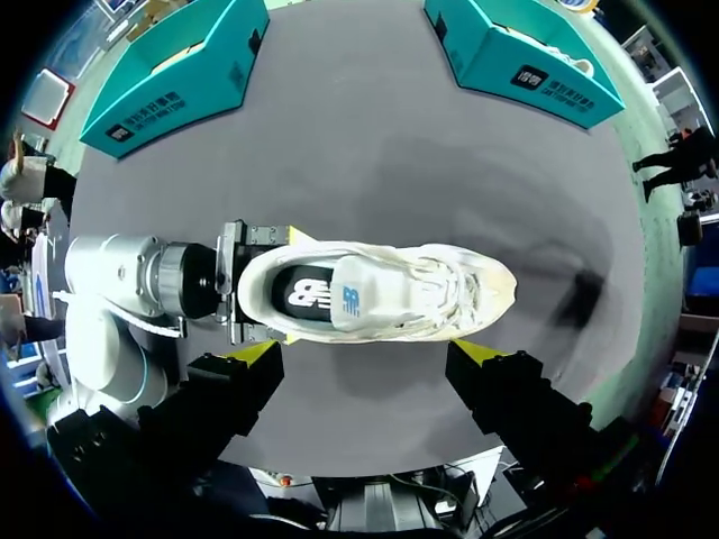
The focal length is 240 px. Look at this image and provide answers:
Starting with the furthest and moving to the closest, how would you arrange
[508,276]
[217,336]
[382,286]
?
[217,336] → [508,276] → [382,286]

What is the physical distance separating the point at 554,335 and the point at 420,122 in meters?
0.391

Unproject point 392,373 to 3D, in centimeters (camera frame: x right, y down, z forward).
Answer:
(3.5, 14.6, 27.7)

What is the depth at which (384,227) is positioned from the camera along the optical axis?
0.929ft

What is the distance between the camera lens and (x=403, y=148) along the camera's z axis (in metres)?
0.287

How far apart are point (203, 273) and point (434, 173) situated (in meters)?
0.287

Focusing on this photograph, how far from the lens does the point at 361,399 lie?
275 millimetres

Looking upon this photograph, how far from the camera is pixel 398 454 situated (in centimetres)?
27.2

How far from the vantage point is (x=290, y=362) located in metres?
0.275

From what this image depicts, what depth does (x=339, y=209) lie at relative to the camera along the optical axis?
0.283 m

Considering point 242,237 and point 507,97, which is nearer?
point 242,237

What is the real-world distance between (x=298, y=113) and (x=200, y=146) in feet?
0.554

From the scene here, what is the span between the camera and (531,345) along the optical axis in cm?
28.1

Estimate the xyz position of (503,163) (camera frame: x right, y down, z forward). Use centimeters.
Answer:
(20.6, -14.1, 28.9)

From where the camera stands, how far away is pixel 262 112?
286 millimetres

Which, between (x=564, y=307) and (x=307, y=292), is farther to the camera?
(x=564, y=307)

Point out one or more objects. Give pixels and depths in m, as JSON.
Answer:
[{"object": "shoe", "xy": [382, 294], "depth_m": 0.201}]

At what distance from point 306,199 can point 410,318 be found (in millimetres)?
187
